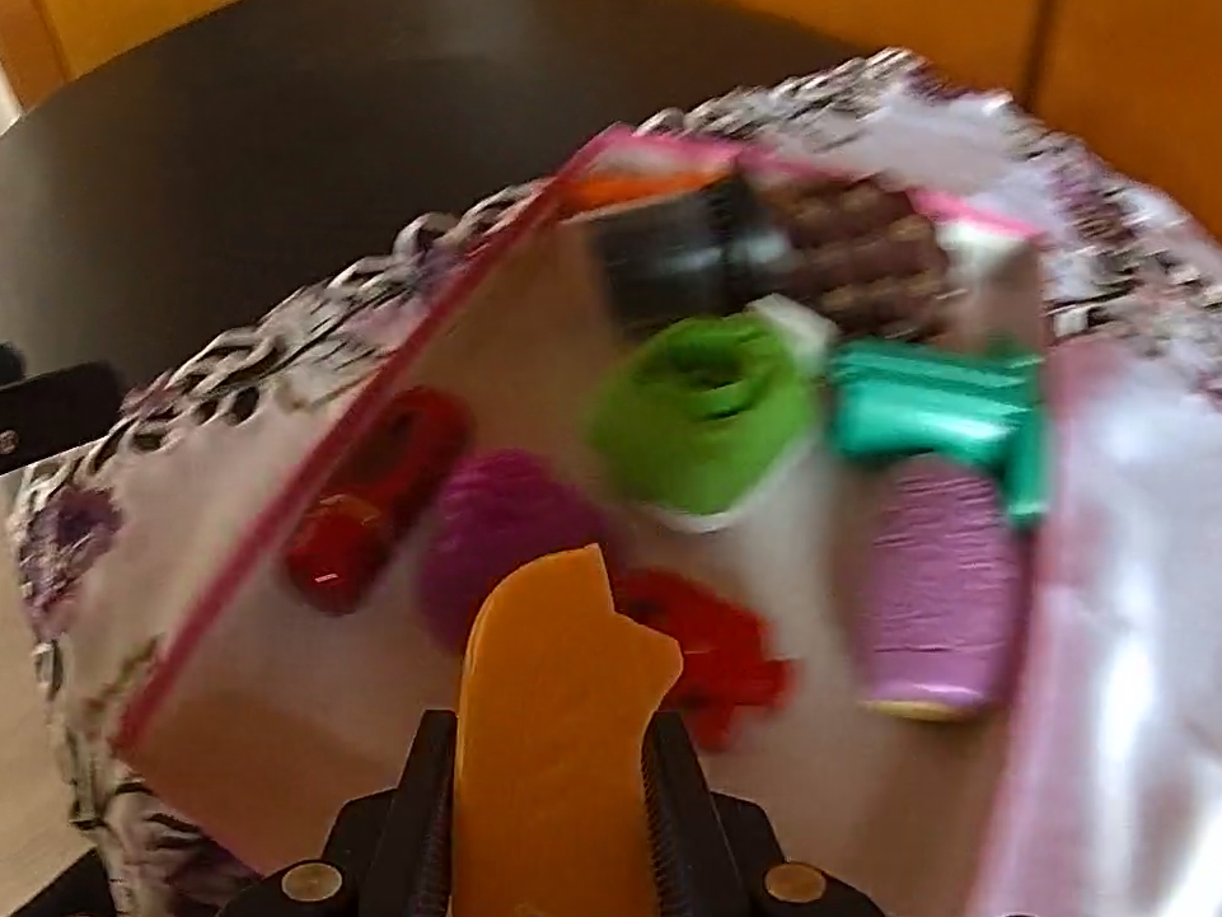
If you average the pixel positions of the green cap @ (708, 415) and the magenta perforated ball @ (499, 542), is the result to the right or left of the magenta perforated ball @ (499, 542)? right
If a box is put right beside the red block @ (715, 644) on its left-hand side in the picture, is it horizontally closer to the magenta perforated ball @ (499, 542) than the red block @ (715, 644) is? yes
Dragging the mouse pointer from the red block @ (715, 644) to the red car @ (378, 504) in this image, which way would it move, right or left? left
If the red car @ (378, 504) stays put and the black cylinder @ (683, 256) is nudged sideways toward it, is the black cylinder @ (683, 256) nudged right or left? left
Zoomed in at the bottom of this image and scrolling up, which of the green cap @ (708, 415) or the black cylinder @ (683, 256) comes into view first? the green cap
